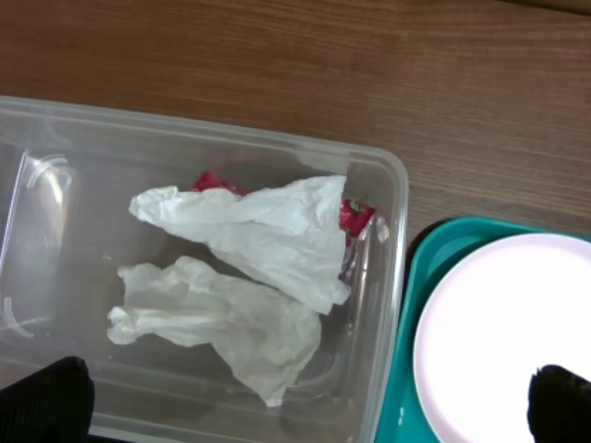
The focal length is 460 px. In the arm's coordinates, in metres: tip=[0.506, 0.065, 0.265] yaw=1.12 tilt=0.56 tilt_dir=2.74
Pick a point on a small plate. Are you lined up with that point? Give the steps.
Small plate: at (542, 304)
Spot straight below the gripper: (320, 304)
Offset right in the image ≈ 0.168 m
Offset up in the image ≈ 0.000 m
Image right, in the arm's axes = (cos(yaw), sin(yaw)) = (cos(1.12), sin(1.12)) = (0.436, 0.900)
Image up, in the arm's axes = (-sin(yaw), cos(yaw)) = (-0.900, 0.436)
Move = offset right × image right + offset up × image up = 0.168 × (0.436, 0.900) + 0.000 × (-0.900, 0.436) = (0.073, 0.151) m
New position = tip + move = (0.506, 0.065) + (0.073, 0.151) = (0.579, 0.216) m
Length of the move = √(0.073² + 0.151²) = 0.168 m
Lined up (within 0.02 m)? 0.168 ≥ 0.02, so no
